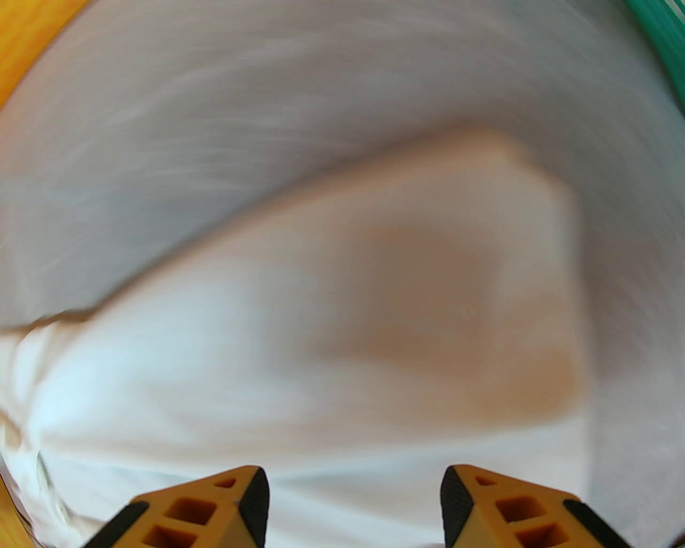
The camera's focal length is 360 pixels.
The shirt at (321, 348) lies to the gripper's left.
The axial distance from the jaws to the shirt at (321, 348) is 56 mm.
